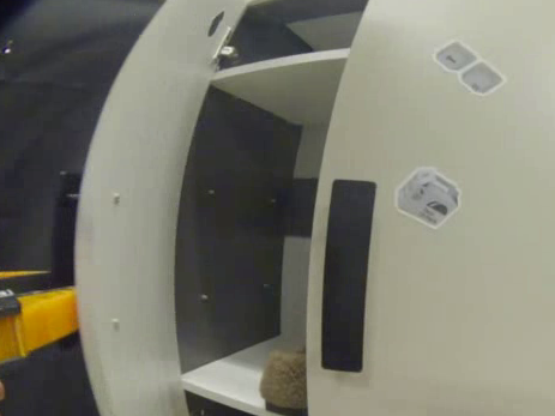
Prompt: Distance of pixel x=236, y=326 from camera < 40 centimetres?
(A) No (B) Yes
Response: (A) No

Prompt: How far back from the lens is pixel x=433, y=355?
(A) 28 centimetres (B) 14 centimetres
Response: (A) 28 centimetres

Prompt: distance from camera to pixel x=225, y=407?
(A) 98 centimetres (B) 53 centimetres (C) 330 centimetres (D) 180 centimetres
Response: (B) 53 centimetres

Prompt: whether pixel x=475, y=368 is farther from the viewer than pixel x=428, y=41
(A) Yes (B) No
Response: (B) No

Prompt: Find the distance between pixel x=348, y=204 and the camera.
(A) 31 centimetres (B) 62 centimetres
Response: (A) 31 centimetres

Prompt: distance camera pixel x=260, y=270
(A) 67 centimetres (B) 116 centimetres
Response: (A) 67 centimetres

